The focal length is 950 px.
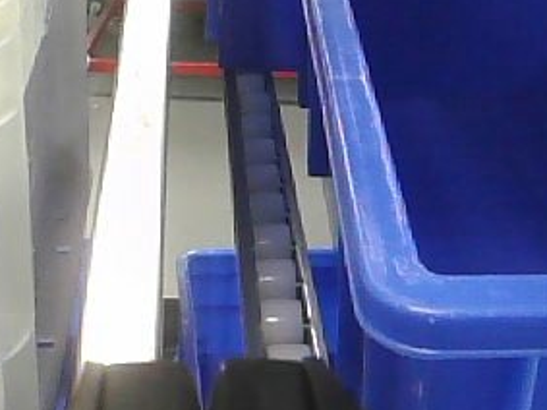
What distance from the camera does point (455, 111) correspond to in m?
0.708

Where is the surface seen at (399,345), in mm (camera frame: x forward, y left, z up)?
(258, -33, -37)

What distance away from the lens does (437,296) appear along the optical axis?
0.256 m

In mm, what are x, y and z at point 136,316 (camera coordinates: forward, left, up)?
(460, 66, -54)

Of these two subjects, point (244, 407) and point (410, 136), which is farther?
point (410, 136)

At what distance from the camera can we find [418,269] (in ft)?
0.868

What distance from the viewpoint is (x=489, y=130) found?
2.243 feet

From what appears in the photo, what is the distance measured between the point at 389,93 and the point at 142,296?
311 millimetres

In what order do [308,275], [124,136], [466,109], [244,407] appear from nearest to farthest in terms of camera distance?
[244,407] → [308,275] → [124,136] → [466,109]

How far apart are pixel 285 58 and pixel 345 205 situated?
465 mm

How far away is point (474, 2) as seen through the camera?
678 millimetres

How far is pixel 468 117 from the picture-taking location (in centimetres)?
70.0

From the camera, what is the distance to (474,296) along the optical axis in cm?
25.7

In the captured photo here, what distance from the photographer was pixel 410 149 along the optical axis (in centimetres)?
65.7

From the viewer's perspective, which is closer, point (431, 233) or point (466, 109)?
point (431, 233)

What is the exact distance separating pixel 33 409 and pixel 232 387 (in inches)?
10.89

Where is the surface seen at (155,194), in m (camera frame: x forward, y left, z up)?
(0.557, 0.069, 0.006)

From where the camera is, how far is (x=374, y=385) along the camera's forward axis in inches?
11.02

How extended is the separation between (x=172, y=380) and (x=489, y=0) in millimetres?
614

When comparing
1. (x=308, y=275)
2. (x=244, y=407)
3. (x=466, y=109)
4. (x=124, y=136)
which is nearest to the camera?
(x=244, y=407)

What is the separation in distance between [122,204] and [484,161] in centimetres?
25.0

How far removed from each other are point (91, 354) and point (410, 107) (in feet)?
1.106

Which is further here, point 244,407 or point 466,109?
point 466,109
